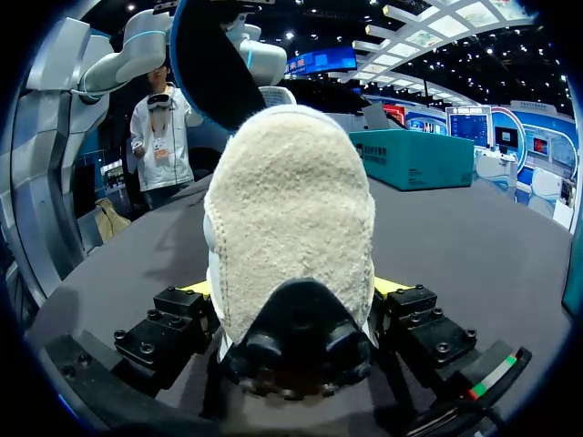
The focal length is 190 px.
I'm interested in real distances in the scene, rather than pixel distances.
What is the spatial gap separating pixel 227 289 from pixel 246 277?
10 millimetres

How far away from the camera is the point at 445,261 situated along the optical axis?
150 millimetres

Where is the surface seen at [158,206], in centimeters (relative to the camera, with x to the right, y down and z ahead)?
(-36.2, -0.9, 42.0)

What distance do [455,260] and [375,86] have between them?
701.5 cm

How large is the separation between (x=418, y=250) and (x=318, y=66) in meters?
5.622

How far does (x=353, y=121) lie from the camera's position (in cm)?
244.4

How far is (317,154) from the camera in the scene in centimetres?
6.7

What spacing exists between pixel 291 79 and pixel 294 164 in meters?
2.786

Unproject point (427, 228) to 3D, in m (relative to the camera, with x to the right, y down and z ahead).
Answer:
(0.182, 0.027, 0.221)

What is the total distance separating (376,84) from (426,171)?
6748 millimetres

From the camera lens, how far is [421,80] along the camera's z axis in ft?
15.094

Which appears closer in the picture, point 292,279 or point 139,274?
point 292,279

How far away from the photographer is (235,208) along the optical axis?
67mm

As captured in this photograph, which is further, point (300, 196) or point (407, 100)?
point (407, 100)

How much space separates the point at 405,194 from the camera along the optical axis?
369 mm

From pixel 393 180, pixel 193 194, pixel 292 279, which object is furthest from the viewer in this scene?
pixel 193 194

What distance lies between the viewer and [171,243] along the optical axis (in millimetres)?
232

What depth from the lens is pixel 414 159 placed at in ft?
1.200

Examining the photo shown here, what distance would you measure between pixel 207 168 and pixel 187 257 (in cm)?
256.8

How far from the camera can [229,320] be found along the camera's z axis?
0.207ft

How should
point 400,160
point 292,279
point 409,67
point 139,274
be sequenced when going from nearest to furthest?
point 292,279
point 139,274
point 400,160
point 409,67

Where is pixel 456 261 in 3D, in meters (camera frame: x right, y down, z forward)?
(0.169, 0.055, 0.145)
